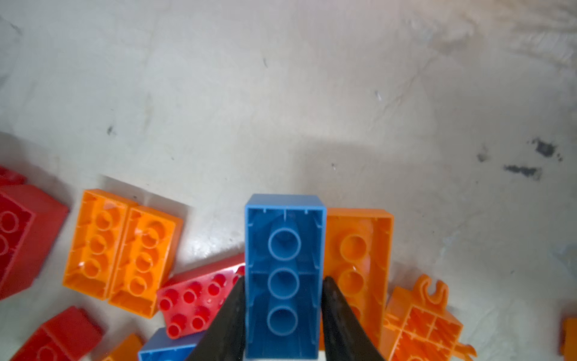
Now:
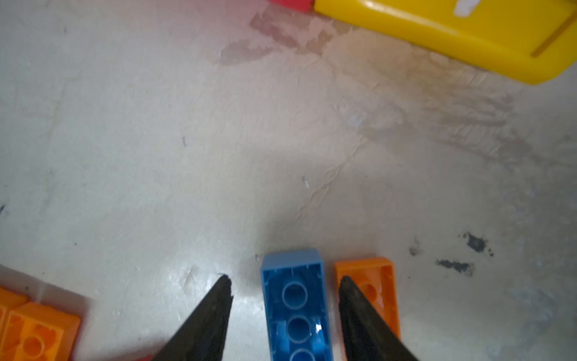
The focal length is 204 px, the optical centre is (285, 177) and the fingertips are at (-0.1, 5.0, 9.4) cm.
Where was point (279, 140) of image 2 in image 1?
[353, 57]
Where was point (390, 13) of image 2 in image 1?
out of view
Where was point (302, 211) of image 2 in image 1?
[375, 123]
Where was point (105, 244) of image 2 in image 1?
[198, 158]
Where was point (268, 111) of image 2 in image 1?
[342, 30]
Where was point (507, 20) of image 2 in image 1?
out of view
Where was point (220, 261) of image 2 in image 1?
[299, 171]
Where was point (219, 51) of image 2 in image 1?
out of view
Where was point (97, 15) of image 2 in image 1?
out of view
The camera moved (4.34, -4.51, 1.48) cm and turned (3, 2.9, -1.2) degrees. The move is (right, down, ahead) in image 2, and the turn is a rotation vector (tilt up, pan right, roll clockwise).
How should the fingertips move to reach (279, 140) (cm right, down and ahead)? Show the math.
Same point in image 1: (353, 57)
Lens distortion: small, but non-square pixels can throw off triangulation
Estimated depth ≈ 12.6 cm
Right of the camera ≈ -0.4 cm
Down from the camera ≈ -2.1 cm
From the fingertips = (right, down, depth) - fingertips = (-0.4, -2.1, 12.6) - (-0.1, 5.0, 9.4) = (-0.3, -7.1, 3.2) cm
Between the fingers? no
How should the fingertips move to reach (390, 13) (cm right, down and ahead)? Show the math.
Same point in image 1: out of view, so can't triangulate
Estimated depth ≈ 9.3 cm
Right of the camera ≈ 4.8 cm
Down from the camera ≈ -7.0 cm
From the fingertips = (right, down, depth) - fingertips = (4.8, -7.0, 9.3) - (-0.1, 5.0, 9.4) = (4.9, -12.0, -0.1) cm
Between the fingers? no
